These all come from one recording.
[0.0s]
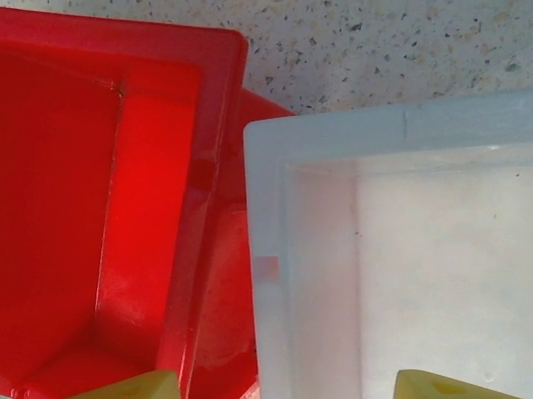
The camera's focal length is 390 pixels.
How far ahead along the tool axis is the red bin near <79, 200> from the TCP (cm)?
11.1 cm
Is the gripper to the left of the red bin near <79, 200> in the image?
nope
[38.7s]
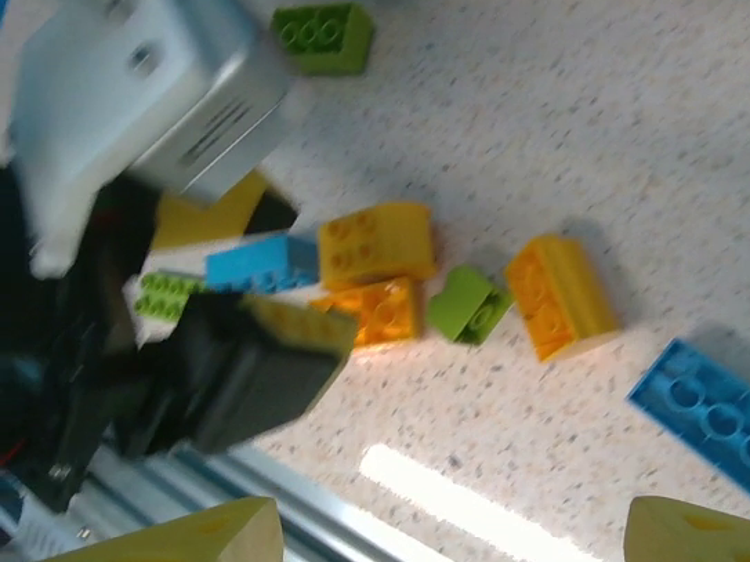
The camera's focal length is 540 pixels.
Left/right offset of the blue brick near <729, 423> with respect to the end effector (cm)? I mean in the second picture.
right 10.4 cm
